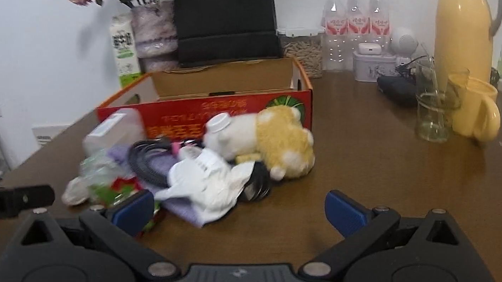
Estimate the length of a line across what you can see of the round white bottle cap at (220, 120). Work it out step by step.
Real span: about 3.2 cm
Endpoints: (206, 128), (230, 116)
Apparent span = sqrt((230 - 206)^2 + (128 - 116)^2) = 27 px
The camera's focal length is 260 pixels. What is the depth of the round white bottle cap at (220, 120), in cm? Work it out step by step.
Distance from the camera = focal length * real span / apparent span = 260 * 3.2 / 27 = 30.8 cm
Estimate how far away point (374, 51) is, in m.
0.552
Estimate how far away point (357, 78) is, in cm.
58.5
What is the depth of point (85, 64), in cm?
84.8
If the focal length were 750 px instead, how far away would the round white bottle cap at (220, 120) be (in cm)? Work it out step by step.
Distance from the camera = focal length * real span / apparent span = 750 * 3.2 / 27 = 88.9 cm
